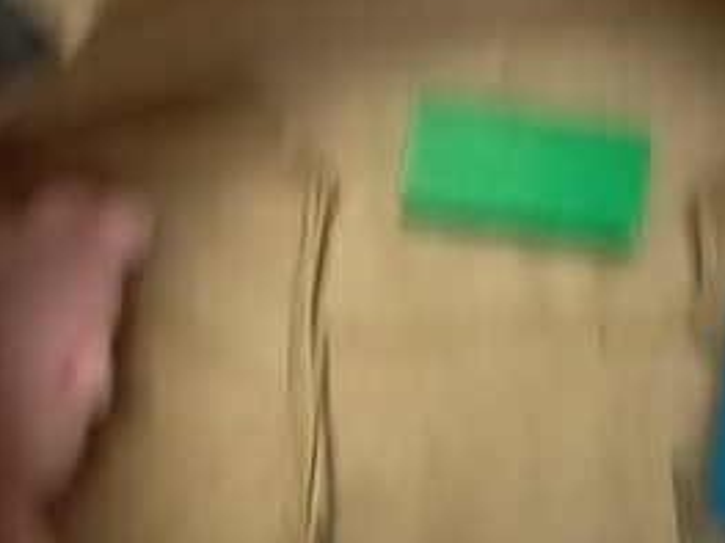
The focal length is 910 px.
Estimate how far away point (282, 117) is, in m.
0.248
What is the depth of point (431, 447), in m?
0.246
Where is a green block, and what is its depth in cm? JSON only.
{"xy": [505, 169], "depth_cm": 23.2}
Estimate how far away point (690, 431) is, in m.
0.240
